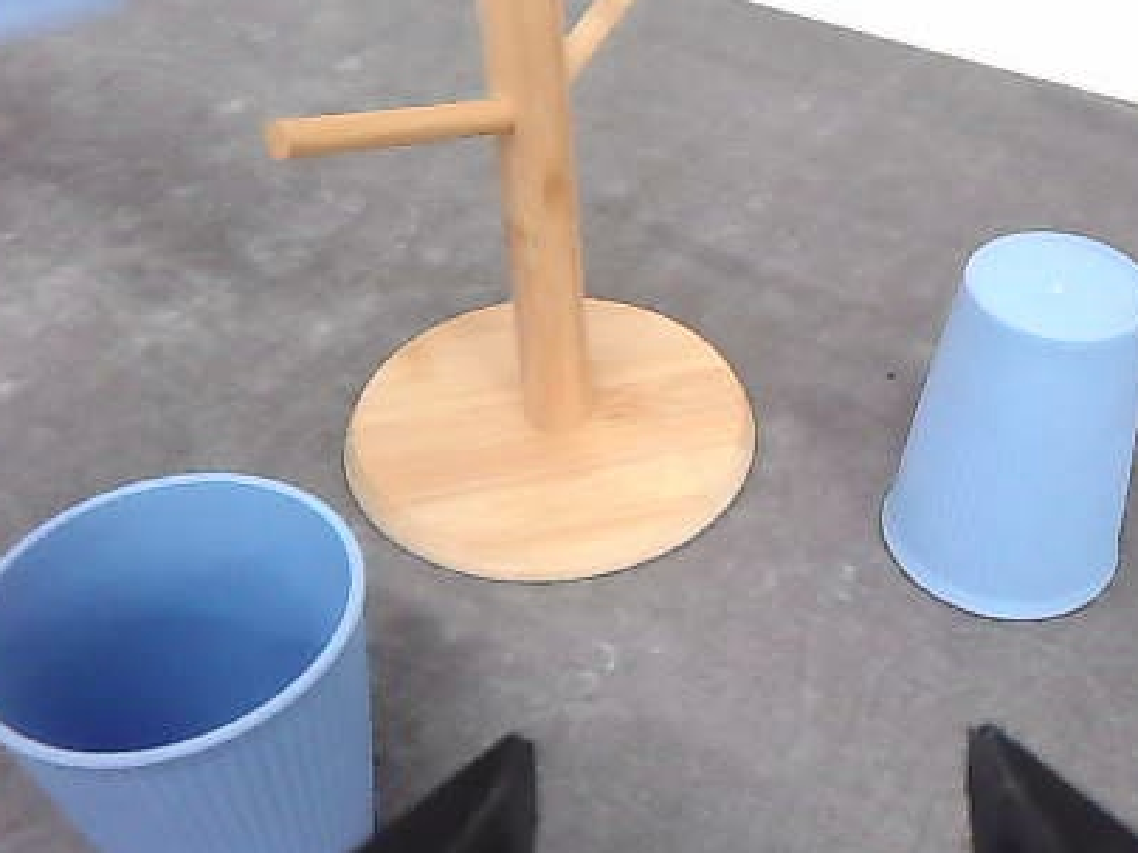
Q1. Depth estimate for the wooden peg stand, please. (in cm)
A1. 46.1

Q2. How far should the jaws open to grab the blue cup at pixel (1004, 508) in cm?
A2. 6.6

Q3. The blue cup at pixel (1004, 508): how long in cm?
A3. 12.7

